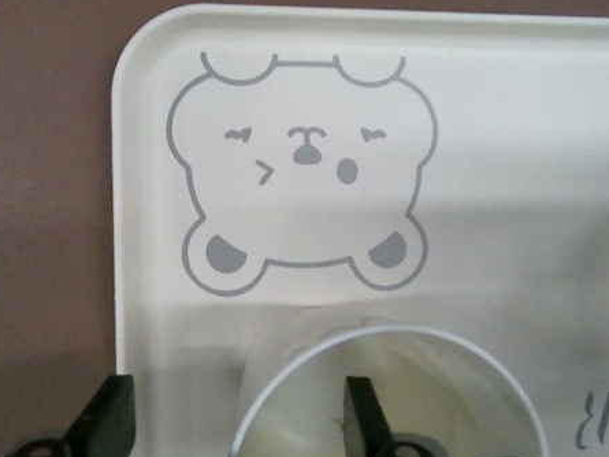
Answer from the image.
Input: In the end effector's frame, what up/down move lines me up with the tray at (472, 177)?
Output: Up: 0.074 m.
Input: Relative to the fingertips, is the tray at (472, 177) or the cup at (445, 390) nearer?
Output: The cup.
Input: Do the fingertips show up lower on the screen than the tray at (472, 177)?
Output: Yes.
